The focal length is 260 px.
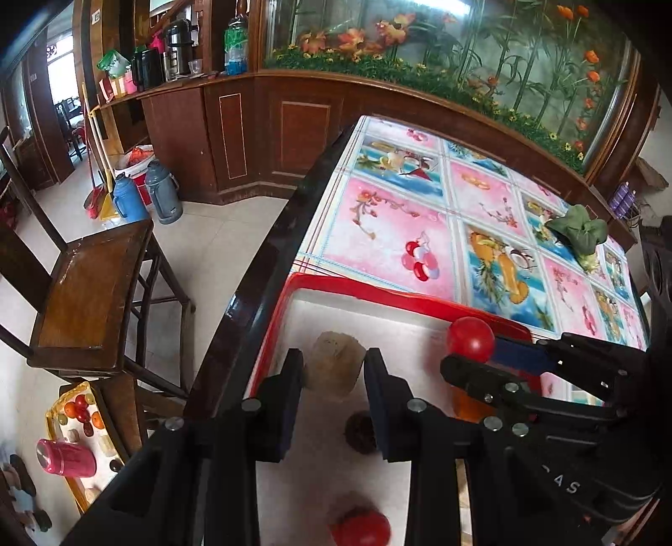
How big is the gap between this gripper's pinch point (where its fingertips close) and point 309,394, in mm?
32

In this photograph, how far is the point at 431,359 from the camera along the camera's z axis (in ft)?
0.551

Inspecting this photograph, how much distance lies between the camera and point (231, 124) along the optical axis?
955 mm

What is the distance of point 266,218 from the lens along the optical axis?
1258 millimetres

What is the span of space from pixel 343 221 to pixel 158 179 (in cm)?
123.6

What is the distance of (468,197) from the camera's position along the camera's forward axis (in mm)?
307

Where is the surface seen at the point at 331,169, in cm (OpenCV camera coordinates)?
(-0.1, -14.0, 27.7)

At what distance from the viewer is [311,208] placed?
23.5cm

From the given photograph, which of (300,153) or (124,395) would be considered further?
(300,153)

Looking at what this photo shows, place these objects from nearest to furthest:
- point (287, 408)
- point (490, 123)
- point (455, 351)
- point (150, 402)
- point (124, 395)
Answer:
1. point (287, 408)
2. point (455, 351)
3. point (124, 395)
4. point (150, 402)
5. point (490, 123)

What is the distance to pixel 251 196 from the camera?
133.4cm

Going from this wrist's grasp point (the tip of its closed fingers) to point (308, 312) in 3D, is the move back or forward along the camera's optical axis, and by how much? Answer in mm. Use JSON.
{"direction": "forward", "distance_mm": 39}

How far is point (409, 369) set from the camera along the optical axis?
6.34 inches

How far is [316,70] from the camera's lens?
792 millimetres

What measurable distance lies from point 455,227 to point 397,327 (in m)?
0.161

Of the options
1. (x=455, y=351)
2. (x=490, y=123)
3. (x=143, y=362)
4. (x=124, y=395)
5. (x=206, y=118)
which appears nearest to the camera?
(x=455, y=351)

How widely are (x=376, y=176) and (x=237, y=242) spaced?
99.6cm

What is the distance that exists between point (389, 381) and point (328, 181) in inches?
8.99

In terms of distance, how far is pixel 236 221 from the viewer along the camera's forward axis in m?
1.222

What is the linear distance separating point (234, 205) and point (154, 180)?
1.560ft

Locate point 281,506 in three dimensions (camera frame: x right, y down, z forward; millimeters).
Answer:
(-28, 120, 103)

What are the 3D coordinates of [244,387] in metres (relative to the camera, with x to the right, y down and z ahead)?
(-0.054, 0.061, 0.145)

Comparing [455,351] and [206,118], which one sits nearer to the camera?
[455,351]

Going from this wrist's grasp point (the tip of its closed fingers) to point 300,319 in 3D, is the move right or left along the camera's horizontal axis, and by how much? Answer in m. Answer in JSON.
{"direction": "left", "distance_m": 0.020}

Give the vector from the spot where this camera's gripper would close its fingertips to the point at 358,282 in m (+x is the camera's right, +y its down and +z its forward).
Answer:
(0.015, -0.039, 0.023)

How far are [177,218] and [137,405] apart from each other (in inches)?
45.37

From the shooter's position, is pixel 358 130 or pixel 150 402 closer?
pixel 358 130
